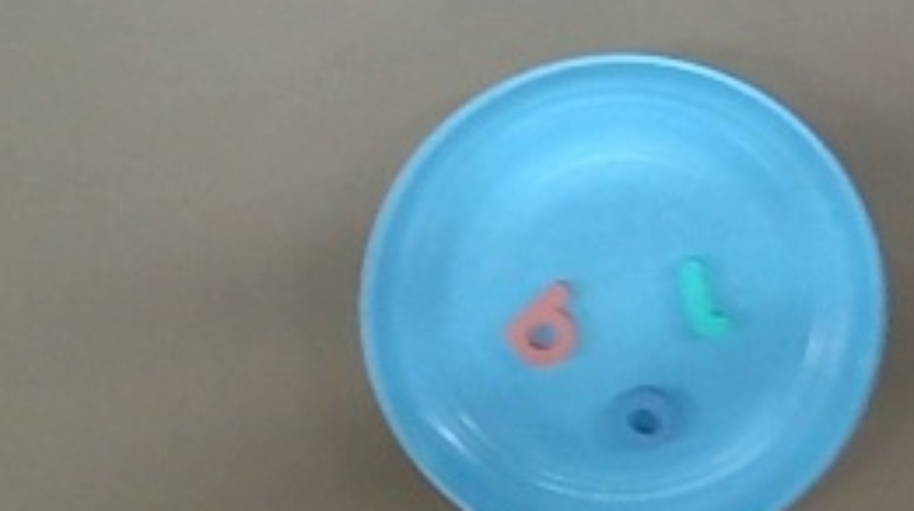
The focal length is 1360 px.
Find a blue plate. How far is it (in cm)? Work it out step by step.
Location: (625, 281)
Opposite edges: (362, 309), (884, 309)
Apparent span = 884 - 362 = 522 px
True span ≈ 19.8 cm
Distance = focal length * true span / apparent span = 1360 * 19.8 / 522 = 51.6 cm
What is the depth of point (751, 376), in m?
0.54
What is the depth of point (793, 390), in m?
0.54
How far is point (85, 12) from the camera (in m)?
0.52
